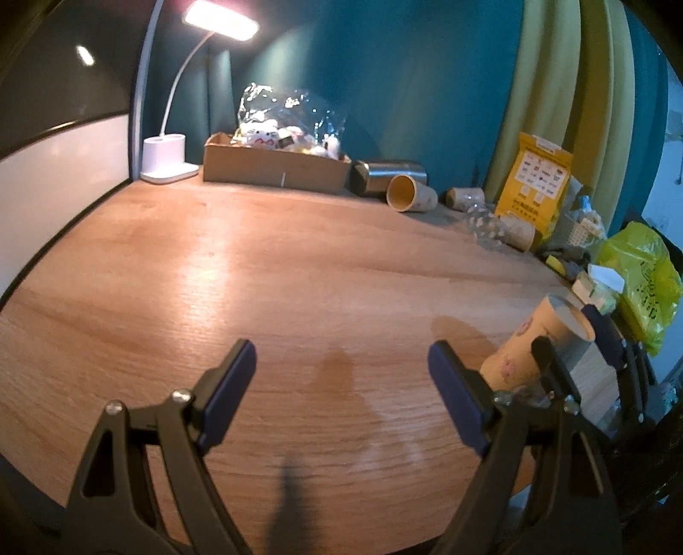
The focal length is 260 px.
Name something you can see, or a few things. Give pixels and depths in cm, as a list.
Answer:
- cup (518, 352): 15.1 cm
- wooden table (298, 273): 24.2 cm

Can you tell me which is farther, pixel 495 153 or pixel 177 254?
pixel 495 153

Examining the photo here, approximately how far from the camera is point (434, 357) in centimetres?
10.8

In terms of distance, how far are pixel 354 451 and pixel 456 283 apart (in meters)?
0.24

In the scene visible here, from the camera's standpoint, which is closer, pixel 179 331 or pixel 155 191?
pixel 179 331

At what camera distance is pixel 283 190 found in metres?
0.43

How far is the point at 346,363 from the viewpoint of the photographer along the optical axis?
170 millimetres

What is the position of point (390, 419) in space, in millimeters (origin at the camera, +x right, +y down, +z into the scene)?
(31, 86, 141)

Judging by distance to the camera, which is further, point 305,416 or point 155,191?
point 155,191

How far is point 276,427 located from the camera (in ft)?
0.40

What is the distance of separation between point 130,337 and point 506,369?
0.27 metres

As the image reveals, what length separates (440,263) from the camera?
13.23 inches

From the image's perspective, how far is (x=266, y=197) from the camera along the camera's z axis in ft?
1.25

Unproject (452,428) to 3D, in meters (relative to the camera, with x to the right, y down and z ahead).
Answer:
(0.073, 0.100, 0.140)

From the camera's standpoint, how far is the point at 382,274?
0.28 metres

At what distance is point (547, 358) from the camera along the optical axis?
12.1cm

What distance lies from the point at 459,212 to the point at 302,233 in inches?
18.63

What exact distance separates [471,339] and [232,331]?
204 millimetres
